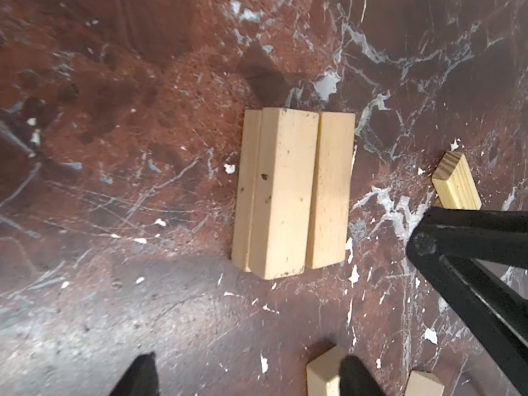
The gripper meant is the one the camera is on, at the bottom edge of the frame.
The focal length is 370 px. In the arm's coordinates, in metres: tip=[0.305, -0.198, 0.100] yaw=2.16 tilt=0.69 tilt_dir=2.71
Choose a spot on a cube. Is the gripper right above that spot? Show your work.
Cube: at (322, 383)
Where the gripper would land: (134, 268)
Offset right in the picture ≈ 0.107 m
Offset up in the picture ≈ -0.090 m
Picture right, in the arm's axes = (cos(yaw), sin(yaw)) = (cos(2.16), sin(2.16)) = (-0.556, 0.831)
Picture up, in the arm's axes = (-sin(yaw), cos(yaw)) = (-0.831, -0.556)
Move = offset right × picture right + offset up × picture up = 0.107 × (-0.556, 0.831) + (-0.090) × (-0.831, -0.556) = (0.015, 0.139) m
New position = tip + move = (0.305, -0.198) + (0.015, 0.139) = (0.320, -0.059) m
Distance to move = √(0.015² + 0.139²) = 0.140 m
Lined up (within 0.02 m)? 0.140 ≥ 0.02, so no
